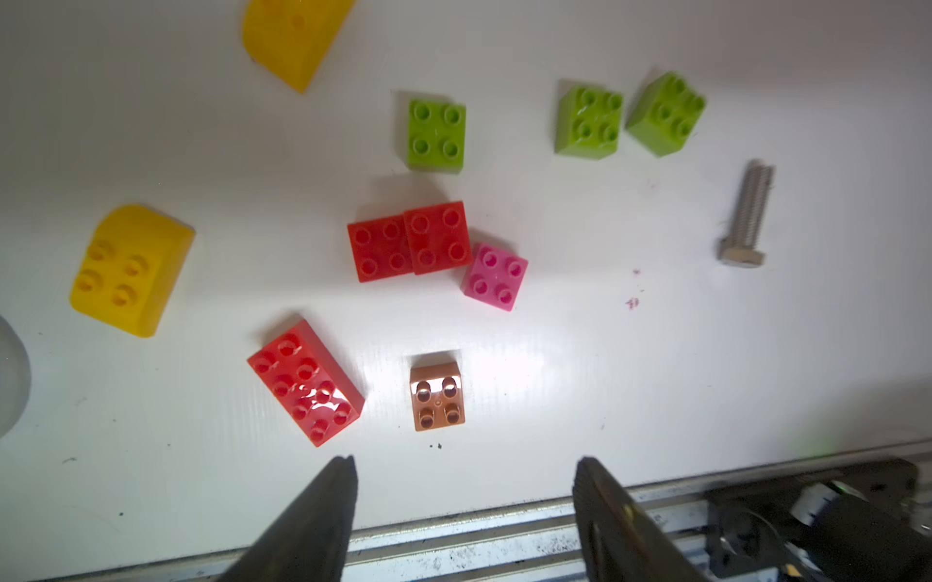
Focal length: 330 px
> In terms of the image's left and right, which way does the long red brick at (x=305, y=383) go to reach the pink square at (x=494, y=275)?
Right.
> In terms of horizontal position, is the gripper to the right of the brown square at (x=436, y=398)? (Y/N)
Y.
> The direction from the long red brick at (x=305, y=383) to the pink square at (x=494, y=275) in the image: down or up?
Up.
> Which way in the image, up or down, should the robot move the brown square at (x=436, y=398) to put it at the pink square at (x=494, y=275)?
Up.
